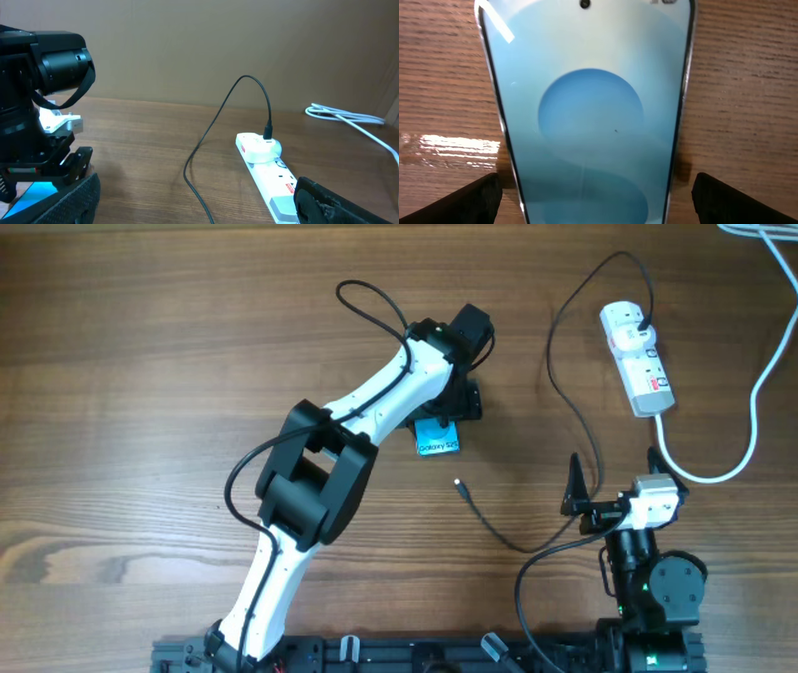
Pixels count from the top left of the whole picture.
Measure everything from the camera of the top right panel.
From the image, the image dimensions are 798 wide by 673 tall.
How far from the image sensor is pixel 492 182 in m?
0.087

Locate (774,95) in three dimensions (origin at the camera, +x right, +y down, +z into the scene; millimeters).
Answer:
(77, -8, 88)

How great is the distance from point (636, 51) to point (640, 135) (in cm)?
3.6

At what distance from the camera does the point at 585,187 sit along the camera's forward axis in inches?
3.83

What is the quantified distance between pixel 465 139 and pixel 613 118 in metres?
0.068

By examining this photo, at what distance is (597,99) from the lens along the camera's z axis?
0.267ft

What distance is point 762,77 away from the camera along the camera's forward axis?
86 mm

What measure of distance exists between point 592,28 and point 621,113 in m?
0.035

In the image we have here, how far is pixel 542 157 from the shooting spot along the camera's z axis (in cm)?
9.1

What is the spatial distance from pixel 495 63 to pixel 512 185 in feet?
0.202

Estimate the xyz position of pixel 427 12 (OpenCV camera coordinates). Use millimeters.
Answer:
(-62, -37, 73)

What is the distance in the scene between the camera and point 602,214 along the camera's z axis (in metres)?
0.105

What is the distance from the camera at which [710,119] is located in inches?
3.61

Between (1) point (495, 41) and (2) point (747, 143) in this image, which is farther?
(2) point (747, 143)

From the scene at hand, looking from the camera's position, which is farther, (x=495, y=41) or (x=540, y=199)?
(x=540, y=199)

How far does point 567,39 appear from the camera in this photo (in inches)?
2.87

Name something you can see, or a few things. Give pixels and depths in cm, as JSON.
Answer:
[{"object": "phone", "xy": [589, 118], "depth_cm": 8.4}]
